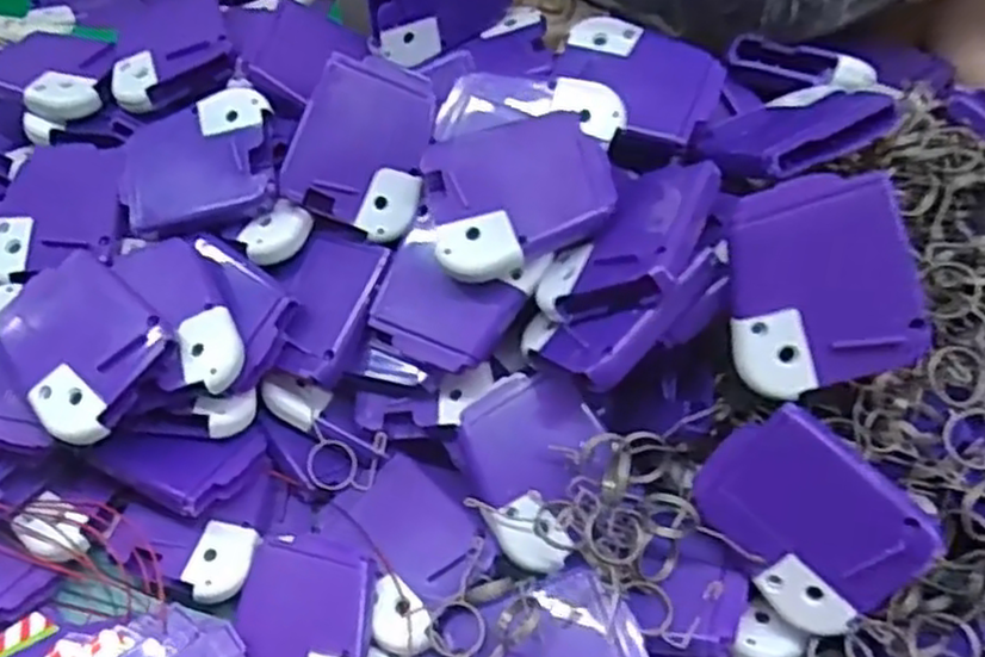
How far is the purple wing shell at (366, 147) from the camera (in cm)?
31.8
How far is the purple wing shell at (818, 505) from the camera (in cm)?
26.1
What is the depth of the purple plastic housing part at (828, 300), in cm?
25.6
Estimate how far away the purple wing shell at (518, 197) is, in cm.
29.4
